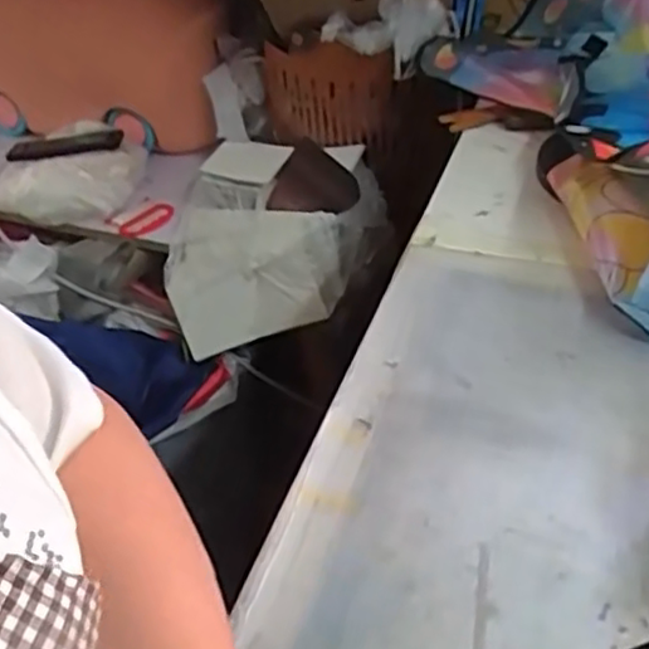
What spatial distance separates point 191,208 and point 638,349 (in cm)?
63.7

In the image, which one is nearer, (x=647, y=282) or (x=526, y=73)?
(x=647, y=282)

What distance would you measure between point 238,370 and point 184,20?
0.46 metres

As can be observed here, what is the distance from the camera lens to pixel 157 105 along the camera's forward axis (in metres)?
1.07

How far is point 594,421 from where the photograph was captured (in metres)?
0.47

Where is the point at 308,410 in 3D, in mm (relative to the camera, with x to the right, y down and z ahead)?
(-23, 119, 1091)

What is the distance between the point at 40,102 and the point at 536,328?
0.95 metres

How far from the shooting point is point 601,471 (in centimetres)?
45.1

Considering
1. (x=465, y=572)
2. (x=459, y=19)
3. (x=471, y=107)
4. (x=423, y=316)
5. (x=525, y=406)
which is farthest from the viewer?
(x=459, y=19)

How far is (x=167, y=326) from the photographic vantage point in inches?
39.87

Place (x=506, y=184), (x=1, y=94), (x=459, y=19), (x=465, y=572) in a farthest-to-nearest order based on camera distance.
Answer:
(x=1, y=94) > (x=459, y=19) > (x=506, y=184) > (x=465, y=572)

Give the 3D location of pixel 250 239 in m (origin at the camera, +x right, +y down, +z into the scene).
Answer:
(-0.094, -0.109, 0.966)

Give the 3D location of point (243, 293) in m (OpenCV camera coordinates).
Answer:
(-0.104, -0.040, 0.973)

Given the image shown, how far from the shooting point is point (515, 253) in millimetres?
604

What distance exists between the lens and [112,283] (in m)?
0.98

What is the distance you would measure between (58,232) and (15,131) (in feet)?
1.17

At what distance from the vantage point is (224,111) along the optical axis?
1052 mm

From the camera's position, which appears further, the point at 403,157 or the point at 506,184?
the point at 403,157

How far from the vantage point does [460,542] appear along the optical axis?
0.41m

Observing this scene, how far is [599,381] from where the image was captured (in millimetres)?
498

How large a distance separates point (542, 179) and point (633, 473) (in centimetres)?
28.8

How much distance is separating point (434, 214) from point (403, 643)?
366 millimetres

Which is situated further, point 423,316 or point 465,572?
point 423,316
